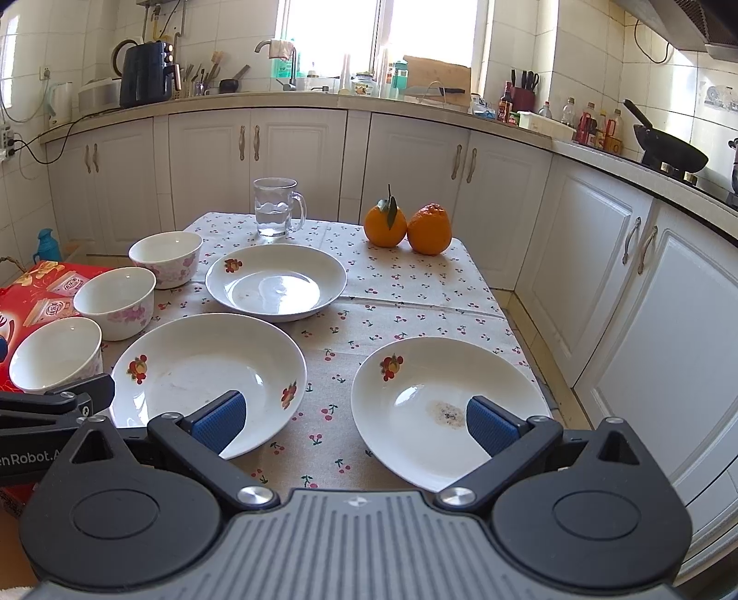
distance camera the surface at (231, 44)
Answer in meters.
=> 1.256 m
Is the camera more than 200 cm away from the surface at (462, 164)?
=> no
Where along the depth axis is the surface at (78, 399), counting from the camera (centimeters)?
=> 11.3 cm
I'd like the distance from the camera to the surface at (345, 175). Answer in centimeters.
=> 123.5 cm
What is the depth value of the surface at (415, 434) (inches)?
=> 10.9 in
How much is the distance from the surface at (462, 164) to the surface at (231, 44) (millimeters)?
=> 1322 mm
